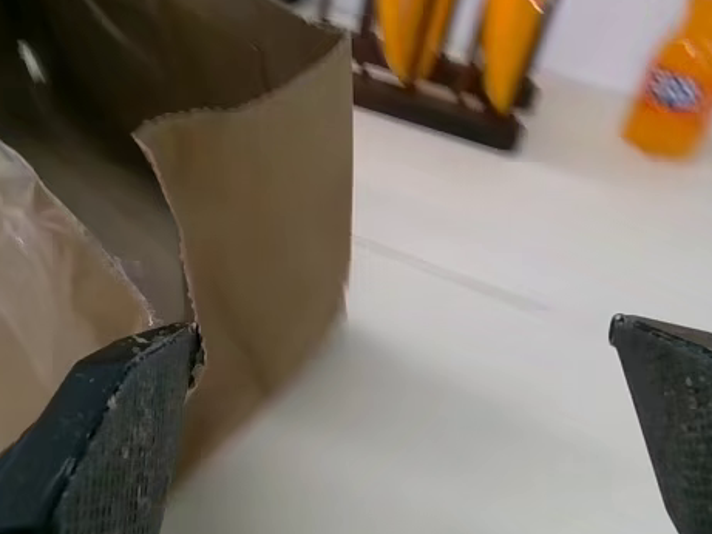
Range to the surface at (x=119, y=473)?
7.0 cm

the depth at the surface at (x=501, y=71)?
43.0 cm

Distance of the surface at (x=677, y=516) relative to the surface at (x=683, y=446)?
1.0 cm

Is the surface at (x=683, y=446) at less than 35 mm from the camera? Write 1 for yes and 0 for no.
0

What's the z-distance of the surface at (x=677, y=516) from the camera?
8.4 cm

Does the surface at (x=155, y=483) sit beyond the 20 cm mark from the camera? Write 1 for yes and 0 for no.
0

